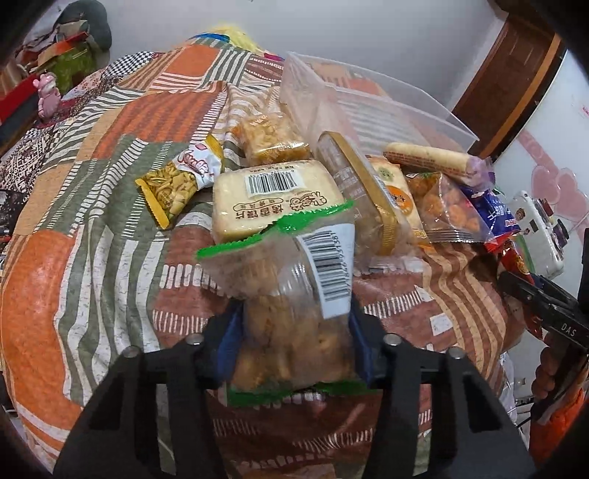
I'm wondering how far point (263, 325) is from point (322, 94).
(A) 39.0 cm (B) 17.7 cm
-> B
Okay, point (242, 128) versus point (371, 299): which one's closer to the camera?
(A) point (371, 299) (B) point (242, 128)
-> A
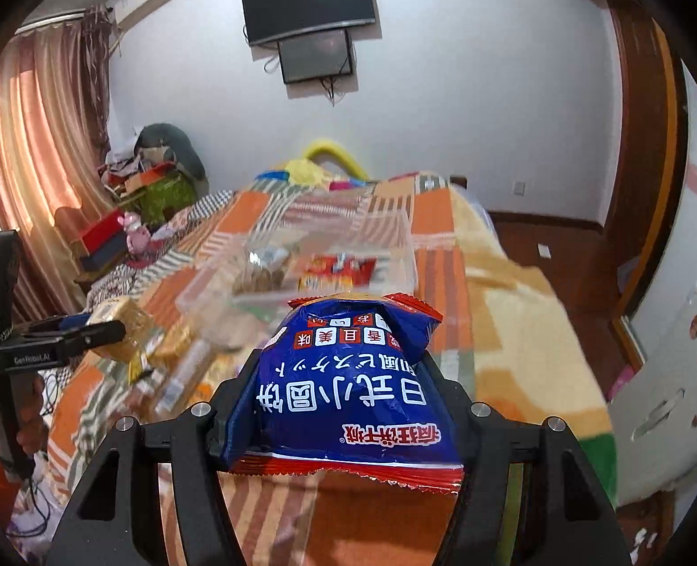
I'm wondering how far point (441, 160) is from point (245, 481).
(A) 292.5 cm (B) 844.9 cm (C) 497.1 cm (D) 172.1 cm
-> D
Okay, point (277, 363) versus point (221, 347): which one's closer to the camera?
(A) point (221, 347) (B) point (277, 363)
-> B
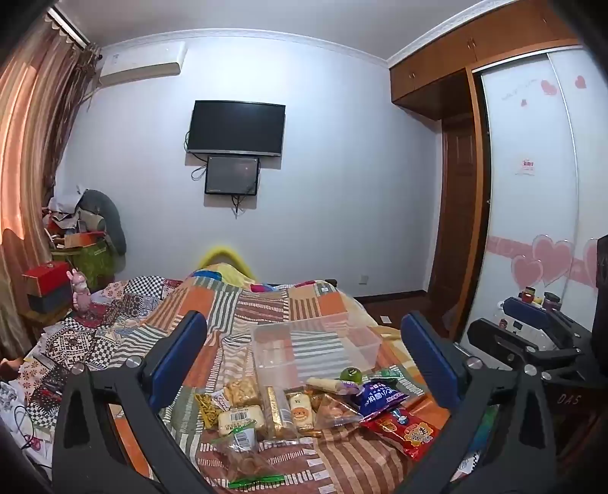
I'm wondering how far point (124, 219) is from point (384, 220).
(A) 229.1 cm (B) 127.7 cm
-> A
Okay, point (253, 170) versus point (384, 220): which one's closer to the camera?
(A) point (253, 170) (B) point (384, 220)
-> A
